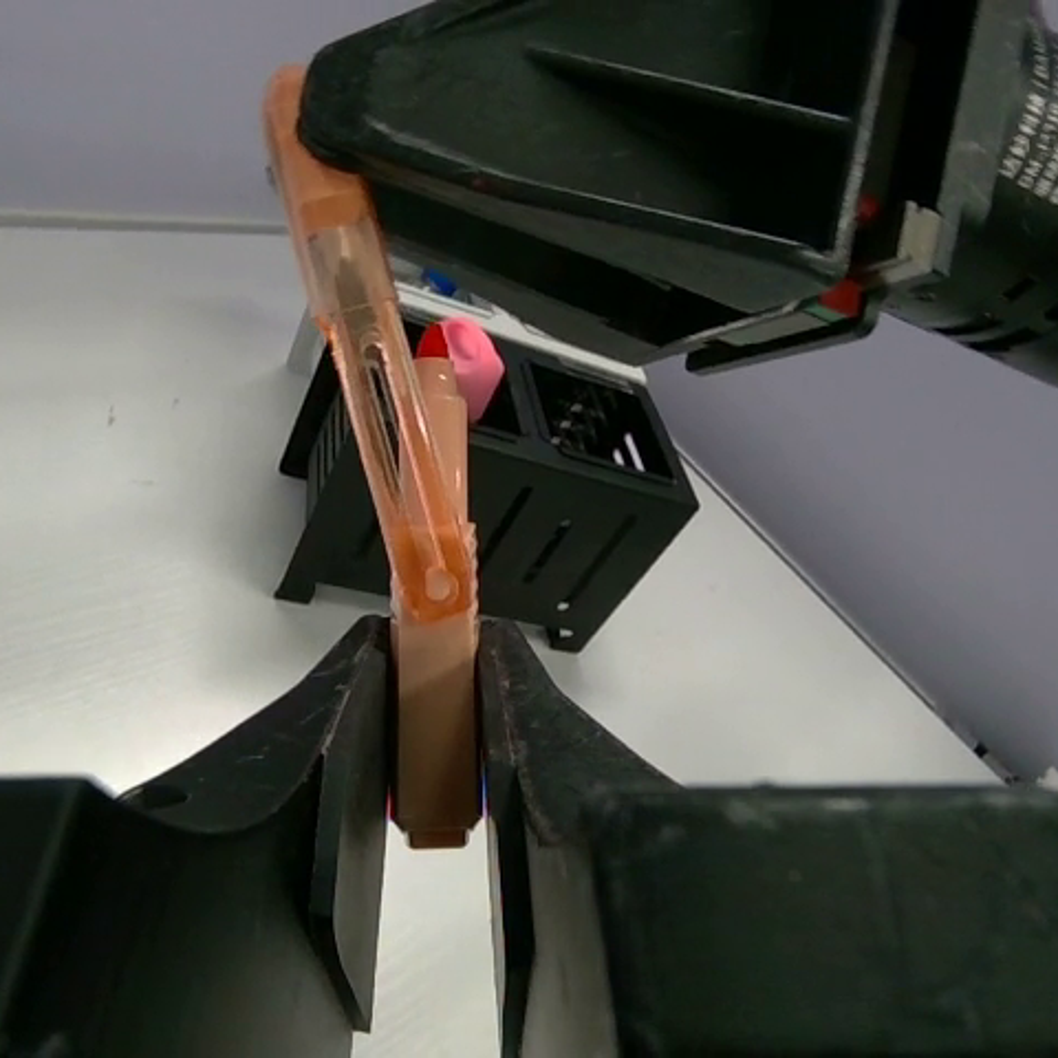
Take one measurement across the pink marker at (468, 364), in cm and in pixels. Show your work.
True size ~ 4.3 cm
Edge pixels: (436, 324), (493, 395)
Size in pixels = sqrt((493 - 436)**2 + (395 - 324)**2) = 91 px
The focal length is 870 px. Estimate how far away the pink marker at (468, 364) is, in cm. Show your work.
Depth = focal length * true size / size in pixels = 870 * 4.3 / 91 = 41.1 cm
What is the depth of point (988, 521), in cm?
65.9
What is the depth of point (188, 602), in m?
0.428
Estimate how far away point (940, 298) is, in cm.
17.2
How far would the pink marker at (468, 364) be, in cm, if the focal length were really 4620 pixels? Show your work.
Depth = focal length * true size / size in pixels = 4620 * 4.3 / 91 = 218.3 cm
